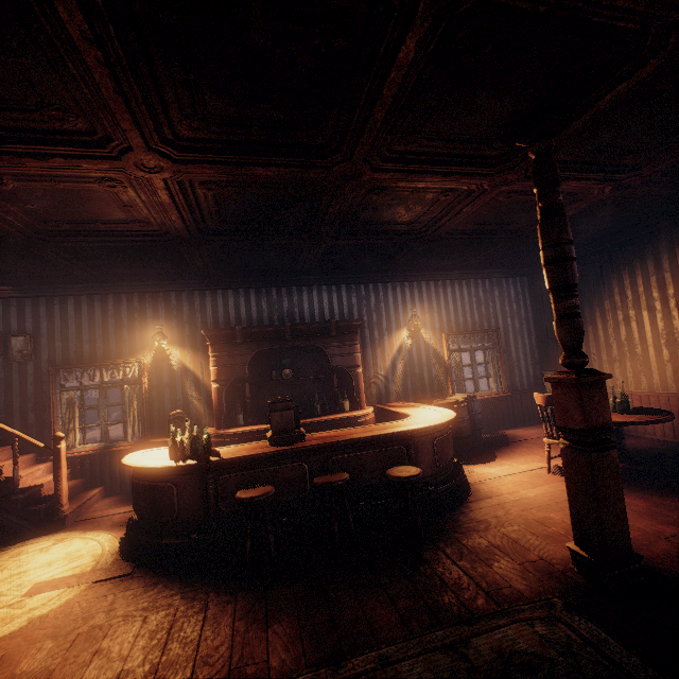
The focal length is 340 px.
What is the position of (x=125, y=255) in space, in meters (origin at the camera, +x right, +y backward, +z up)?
(-3.28, -5.21, 1.29)

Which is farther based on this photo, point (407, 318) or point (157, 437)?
point (407, 318)

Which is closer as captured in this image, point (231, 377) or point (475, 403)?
point (231, 377)

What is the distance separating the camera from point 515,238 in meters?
6.29

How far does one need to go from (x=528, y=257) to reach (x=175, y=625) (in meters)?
8.62

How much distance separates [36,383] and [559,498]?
8549 millimetres

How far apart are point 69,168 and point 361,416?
5574mm

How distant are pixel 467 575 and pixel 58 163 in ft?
16.7

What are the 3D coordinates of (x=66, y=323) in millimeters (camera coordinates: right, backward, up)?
(-5105, -6344, 307)

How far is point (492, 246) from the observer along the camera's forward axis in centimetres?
667

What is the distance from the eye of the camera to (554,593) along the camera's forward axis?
8.73 ft

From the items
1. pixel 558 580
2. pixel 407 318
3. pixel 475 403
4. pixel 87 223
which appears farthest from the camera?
pixel 407 318

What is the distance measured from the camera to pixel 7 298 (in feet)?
20.2

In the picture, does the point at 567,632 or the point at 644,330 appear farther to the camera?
the point at 644,330

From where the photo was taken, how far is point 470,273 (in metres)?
8.44

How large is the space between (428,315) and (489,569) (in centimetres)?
579

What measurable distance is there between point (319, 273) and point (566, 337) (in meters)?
5.19

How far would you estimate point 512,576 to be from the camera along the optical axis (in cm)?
291

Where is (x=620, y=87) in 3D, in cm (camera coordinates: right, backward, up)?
(228, -276, 205)

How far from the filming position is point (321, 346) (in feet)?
23.0

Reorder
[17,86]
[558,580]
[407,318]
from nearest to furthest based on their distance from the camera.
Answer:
1. [17,86]
2. [558,580]
3. [407,318]

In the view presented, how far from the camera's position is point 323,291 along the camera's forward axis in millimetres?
7578

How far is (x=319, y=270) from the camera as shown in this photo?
706cm
